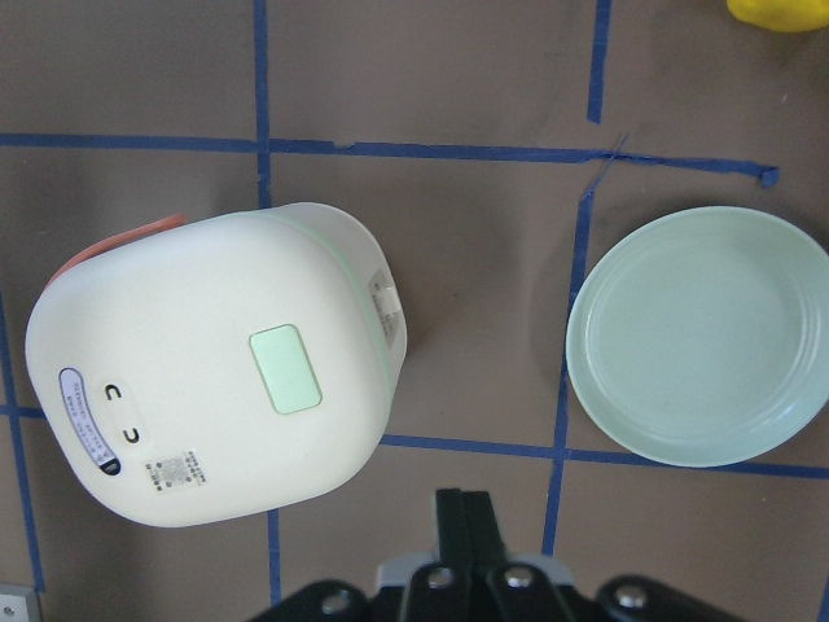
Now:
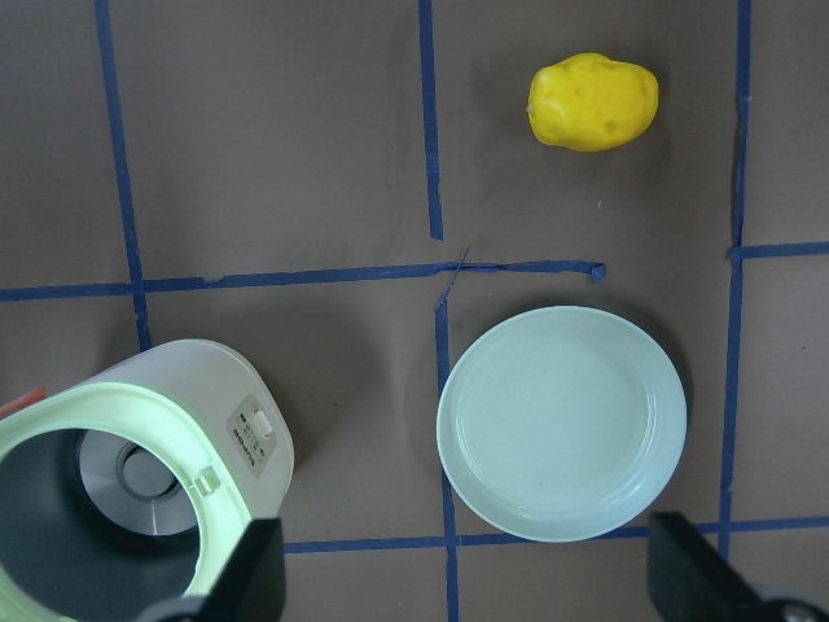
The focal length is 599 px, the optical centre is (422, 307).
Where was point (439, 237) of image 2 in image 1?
[596, 120]
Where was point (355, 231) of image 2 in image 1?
[504, 104]
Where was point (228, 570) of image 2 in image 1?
on the gripper
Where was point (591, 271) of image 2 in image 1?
[762, 175]
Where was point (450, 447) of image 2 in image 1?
[577, 353]
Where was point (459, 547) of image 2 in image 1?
[566, 461]
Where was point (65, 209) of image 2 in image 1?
[196, 53]
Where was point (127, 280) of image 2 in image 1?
[253, 137]
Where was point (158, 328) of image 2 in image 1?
[279, 191]
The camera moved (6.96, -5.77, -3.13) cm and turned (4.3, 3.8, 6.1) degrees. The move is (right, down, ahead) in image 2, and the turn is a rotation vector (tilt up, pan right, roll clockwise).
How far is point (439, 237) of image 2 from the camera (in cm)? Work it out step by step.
In image 1: (596, 120)
Lens distortion: small
With the camera's turn undone = (596, 120) rotated by (-4.3, -3.8, -6.1) degrees = (533, 156)
Parallax in x = 533 − 439 = 94 px
Pixels from centre = 533 − 422 = 111 px
Depth = (focal length × move right − pixels from centre × move ahead) / parallax = (599 × 6.96 − 111 × (-3.13)) / 94 = (4169.04 − (-347.43)) / 94 = 4516.47 / 94 = 48.0 cm
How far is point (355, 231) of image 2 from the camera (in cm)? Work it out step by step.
In image 1: (504, 104)
Lens distortion: small
With the camera's turn undone = (504, 104) rotated by (-4.3, -3.8, -6.1) degrees = (444, 149)
Parallax in x = 444 − 355 = 89 px
Pixels from centre = 444 − 422 = 22 px
Depth = (focal length × move right − pixels from centre × move ahead) / parallax = (599 × 6.96 − 22 × (-3.13)) / 89 = (4169.04 − (-68.86)) / 89 = 4237.9 / 89 = 47.6 cm
